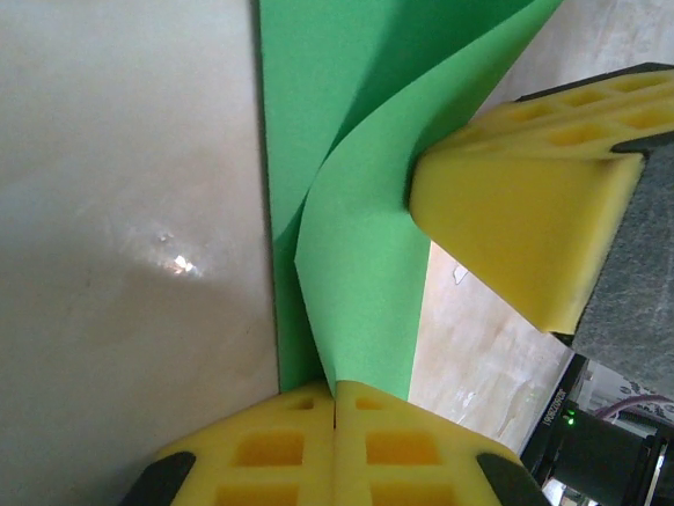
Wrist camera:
the green sheet at pixel (386,49) z-depth ... 75 mm
TCP lateral offset to the green sheet at pixel (386,49) ... 8 mm to the right
Image-frame vertical shift to point the gripper at the green sheet at pixel (386,49) ... up
